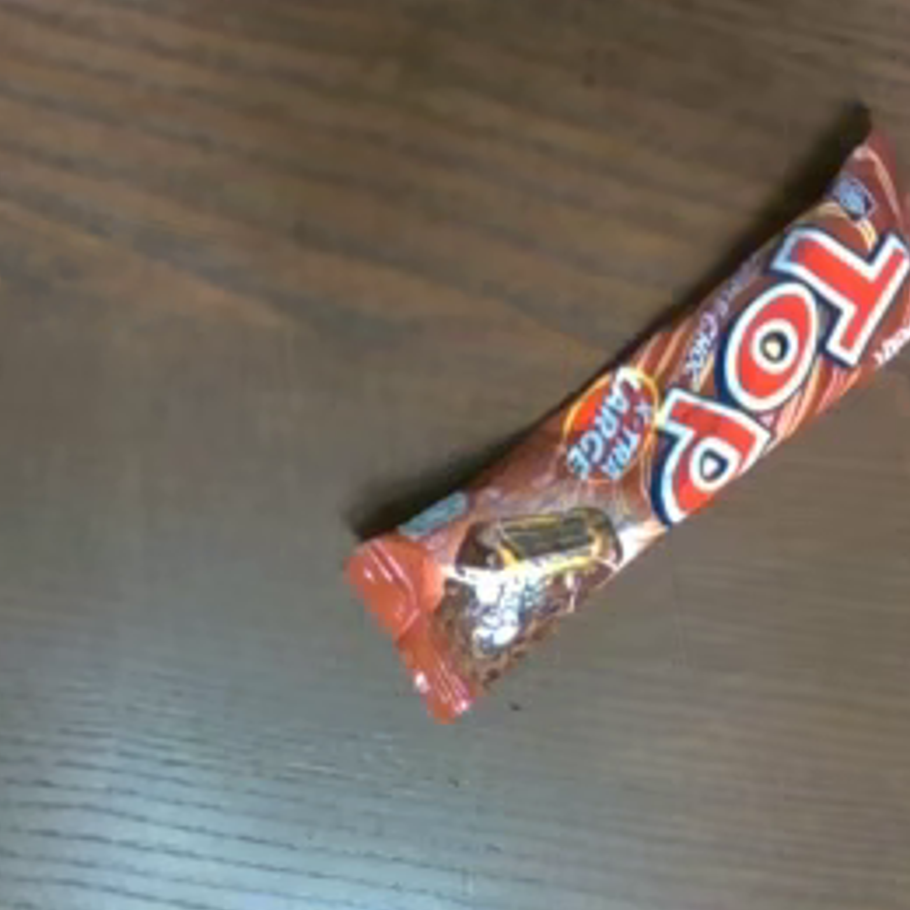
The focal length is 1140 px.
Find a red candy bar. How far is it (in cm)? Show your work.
Pixel: (505, 554)
Edge pixels: (610, 369), (713, 497)
Size in the image = sqrt((713 - 610)^2 + (497 - 369)^2) = 164 px
Real size ≈ 4.4 cm
Distance = focal length * real size / size in the image = 1140 * 4.4 / 164 = 30.6 cm
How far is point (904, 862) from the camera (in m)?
0.331
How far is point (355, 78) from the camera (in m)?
0.286
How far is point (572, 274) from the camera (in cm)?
29.8
